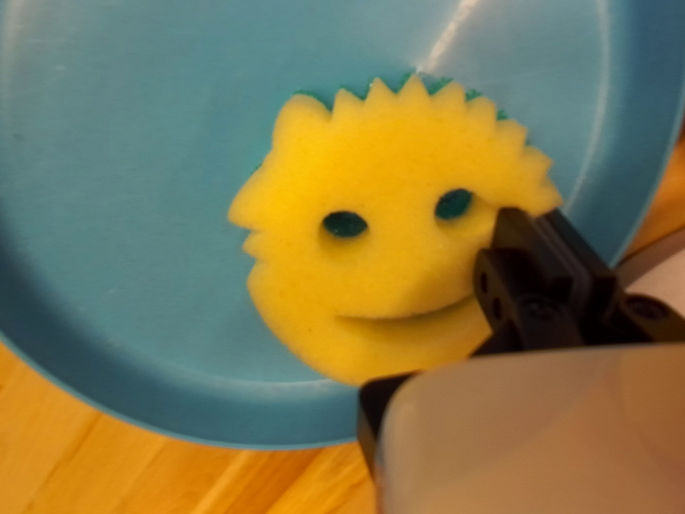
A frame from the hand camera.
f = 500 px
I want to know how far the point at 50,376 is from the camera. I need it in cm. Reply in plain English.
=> Its depth is about 17.2 centimeters.
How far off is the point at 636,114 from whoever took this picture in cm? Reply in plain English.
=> Close to 19.4 centimeters.
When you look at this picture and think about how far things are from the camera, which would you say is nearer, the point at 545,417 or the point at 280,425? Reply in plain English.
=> Looks like the point at 545,417.
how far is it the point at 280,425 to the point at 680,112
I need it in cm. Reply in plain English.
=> Looks like 19.3 centimeters.
